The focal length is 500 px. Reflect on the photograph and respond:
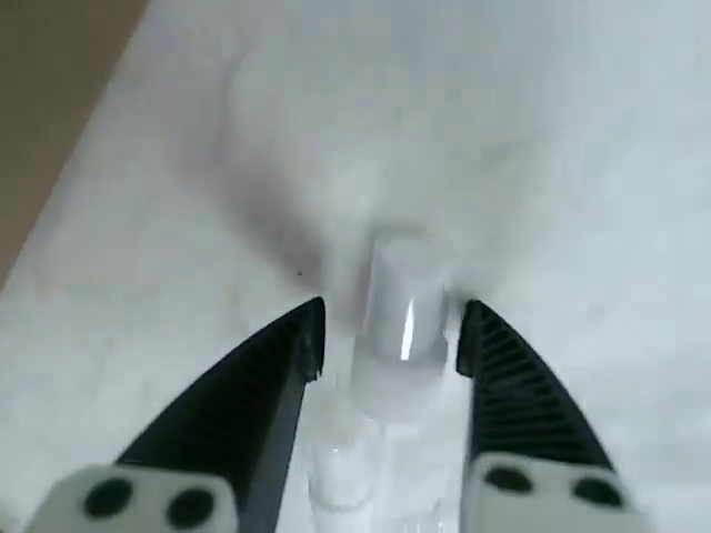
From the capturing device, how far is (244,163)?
0.383 ft

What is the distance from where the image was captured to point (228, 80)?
107mm

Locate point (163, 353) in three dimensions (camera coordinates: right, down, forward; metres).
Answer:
(-0.060, 0.026, 0.149)

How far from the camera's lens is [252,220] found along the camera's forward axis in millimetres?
125

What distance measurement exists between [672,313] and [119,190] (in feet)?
0.45

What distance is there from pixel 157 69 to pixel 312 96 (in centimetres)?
3.5

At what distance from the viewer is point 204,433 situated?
0.301ft

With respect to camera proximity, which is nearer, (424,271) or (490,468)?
(490,468)

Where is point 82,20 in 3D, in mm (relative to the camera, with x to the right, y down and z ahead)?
(-56, -49, 99)

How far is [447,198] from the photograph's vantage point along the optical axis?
0.11 m

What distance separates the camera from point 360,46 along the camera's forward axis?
0.10 m

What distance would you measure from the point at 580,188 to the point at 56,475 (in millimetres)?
199

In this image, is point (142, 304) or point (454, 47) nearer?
point (454, 47)

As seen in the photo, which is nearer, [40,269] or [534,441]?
[534,441]

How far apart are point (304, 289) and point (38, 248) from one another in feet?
0.24

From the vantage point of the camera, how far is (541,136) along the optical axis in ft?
0.34

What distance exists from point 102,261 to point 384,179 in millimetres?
81

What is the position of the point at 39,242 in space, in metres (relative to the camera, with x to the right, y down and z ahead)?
(-0.088, -0.007, 0.136)

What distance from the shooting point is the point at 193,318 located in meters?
0.14

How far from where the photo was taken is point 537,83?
0.10 m

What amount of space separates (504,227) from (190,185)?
0.08 m
